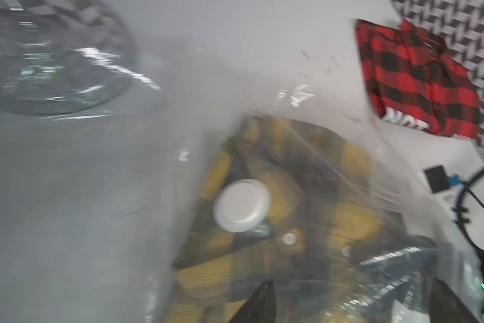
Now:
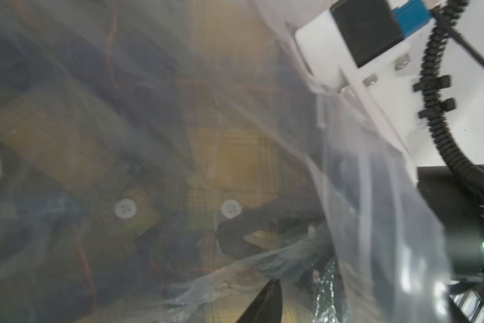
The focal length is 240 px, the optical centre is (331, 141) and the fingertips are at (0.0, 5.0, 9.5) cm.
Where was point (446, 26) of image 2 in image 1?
[467, 188]
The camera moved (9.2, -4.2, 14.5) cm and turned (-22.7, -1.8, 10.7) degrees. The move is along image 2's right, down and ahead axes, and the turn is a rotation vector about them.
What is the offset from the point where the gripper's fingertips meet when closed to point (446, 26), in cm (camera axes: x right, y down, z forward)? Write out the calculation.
Match in image 1: (467, 188)
Lens distortion: small, but non-square pixels can throw off triangulation
Depth ≈ 11.7 cm
Right of the camera ≈ 5.6 cm
Down from the camera ≈ -5.3 cm
Offset = (right, down, depth) - fingertips = (5.6, -5.3, 11.7) - (0.0, 5.0, 9.5) = (5.6, -10.3, 2.2) cm
Between the fingers? no
